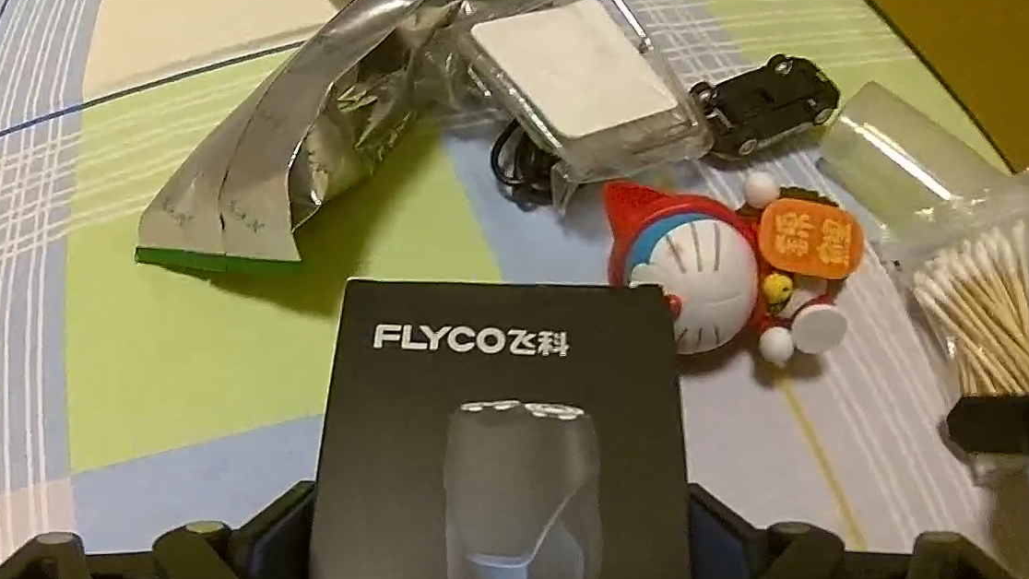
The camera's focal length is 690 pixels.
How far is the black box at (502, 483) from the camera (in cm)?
14.2
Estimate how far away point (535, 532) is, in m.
0.130
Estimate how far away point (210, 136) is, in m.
0.207
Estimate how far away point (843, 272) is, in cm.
17.4
